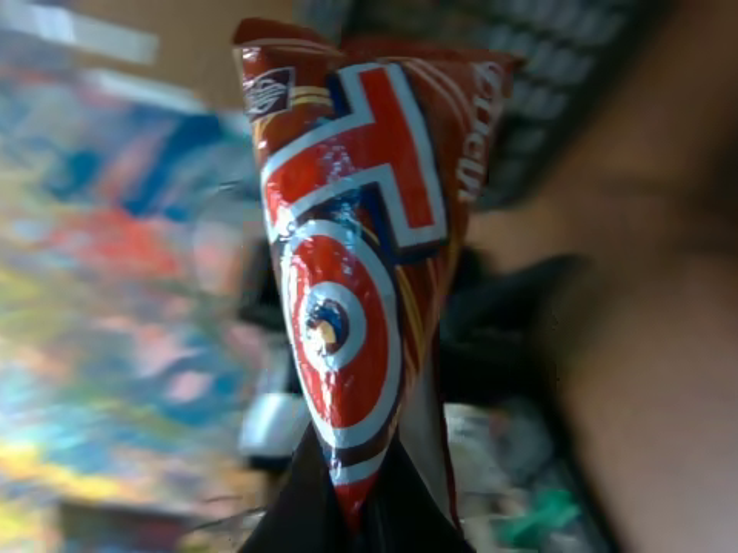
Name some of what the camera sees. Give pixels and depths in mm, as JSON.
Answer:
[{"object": "bag", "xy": [357, 277], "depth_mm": 73}]

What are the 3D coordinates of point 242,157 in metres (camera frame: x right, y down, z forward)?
(-0.239, -0.223, 0.920)

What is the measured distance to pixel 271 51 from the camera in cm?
8.7

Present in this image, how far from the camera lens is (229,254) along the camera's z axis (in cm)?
103.7

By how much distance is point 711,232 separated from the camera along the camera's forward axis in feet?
1.163

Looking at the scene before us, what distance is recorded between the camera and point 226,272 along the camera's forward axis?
1.065 metres

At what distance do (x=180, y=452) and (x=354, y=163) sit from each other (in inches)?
59.81

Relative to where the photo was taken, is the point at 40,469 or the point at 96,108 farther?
the point at 40,469

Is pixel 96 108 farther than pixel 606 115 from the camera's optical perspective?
Yes

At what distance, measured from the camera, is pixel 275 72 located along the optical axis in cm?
8.4

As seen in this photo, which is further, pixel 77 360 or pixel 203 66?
pixel 77 360

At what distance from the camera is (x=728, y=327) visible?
1.080ft

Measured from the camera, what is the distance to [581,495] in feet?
1.304

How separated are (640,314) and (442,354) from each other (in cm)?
16.2

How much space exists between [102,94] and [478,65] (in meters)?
0.898

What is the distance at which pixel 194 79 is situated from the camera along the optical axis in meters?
0.814

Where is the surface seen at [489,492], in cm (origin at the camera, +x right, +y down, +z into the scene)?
(10.9, 19.7, 46.1)

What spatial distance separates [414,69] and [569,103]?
1.469 feet
